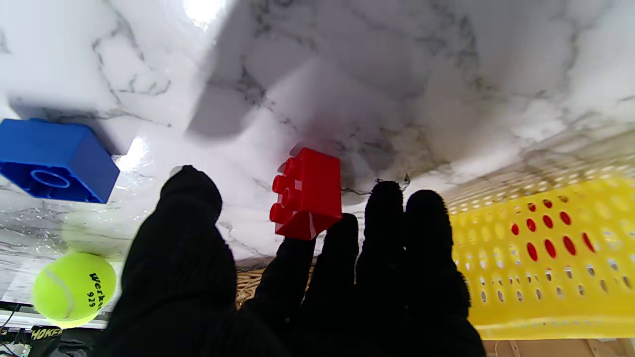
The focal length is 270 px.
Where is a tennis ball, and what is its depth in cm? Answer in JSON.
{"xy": [74, 287], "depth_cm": 24.3}
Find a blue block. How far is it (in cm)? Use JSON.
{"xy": [54, 161], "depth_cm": 9.8}
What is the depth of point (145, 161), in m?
0.135
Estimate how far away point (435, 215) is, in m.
0.105
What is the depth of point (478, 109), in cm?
10.1
